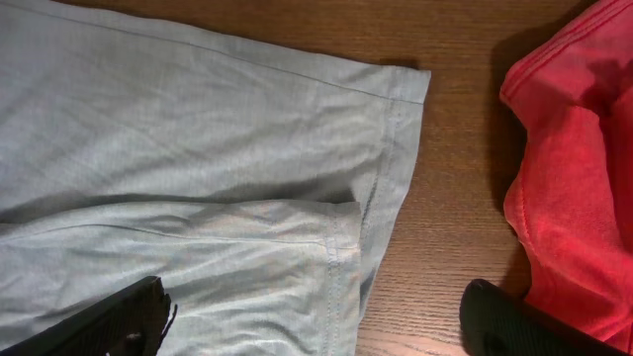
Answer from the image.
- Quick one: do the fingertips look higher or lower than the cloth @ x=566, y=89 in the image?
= lower
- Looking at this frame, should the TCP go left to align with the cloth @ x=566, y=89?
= no
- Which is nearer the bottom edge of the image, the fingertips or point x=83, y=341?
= point x=83, y=341
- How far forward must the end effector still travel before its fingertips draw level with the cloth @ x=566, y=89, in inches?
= 4.5
